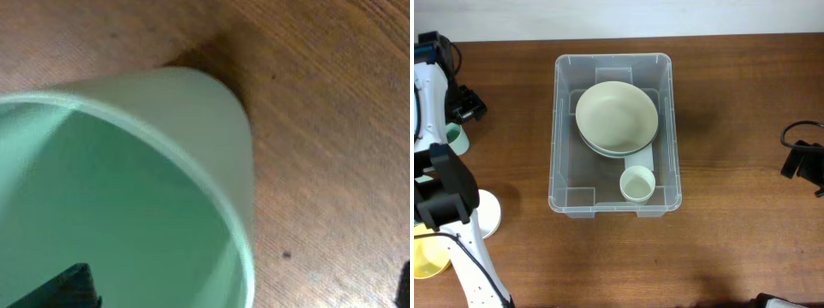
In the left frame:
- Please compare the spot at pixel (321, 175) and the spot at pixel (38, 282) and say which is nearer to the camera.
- The spot at pixel (38, 282)
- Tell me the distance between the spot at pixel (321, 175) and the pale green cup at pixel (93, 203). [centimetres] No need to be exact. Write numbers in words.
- Nine centimetres
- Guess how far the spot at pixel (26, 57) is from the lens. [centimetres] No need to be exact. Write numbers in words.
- Seventeen centimetres
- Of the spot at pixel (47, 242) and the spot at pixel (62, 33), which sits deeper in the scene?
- The spot at pixel (62, 33)
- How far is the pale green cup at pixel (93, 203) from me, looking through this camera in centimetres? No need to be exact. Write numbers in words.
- Fifteen centimetres
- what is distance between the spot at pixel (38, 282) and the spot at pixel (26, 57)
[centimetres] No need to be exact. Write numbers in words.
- Ten centimetres
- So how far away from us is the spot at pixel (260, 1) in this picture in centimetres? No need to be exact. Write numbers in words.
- Fourteen centimetres
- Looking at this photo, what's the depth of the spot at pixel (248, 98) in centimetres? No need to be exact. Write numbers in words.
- Fifteen centimetres
